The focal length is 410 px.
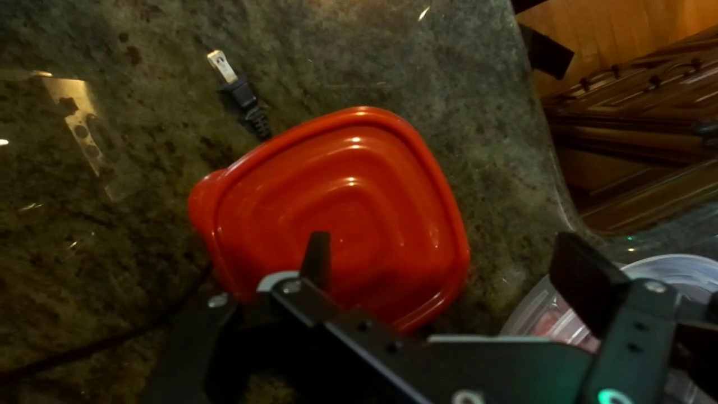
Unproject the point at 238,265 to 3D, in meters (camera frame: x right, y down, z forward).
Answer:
(-0.079, 0.040, 0.263)

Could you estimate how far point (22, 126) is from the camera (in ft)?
0.815

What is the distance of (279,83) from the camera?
253mm

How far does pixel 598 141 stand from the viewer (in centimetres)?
60.3

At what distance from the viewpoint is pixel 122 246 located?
0.269 meters

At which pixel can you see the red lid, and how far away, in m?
(348, 207), 0.266 m

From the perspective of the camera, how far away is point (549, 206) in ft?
0.934

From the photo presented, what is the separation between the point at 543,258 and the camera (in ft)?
0.962

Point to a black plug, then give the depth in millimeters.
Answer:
(242, 92), 232 millimeters

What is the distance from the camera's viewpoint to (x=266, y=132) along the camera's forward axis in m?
0.248

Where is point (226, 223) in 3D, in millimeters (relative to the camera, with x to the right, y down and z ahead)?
(-84, 12, 256)

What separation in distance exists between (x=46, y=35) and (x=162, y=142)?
8.5 centimetres

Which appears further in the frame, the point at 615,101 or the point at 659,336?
the point at 615,101

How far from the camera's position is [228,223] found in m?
0.256

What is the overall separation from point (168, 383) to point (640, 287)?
12.2cm

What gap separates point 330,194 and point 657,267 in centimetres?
18.2

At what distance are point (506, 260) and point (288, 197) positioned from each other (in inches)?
6.25

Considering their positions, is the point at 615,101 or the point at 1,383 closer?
the point at 1,383

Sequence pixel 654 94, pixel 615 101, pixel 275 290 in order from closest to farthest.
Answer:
pixel 275 290, pixel 654 94, pixel 615 101
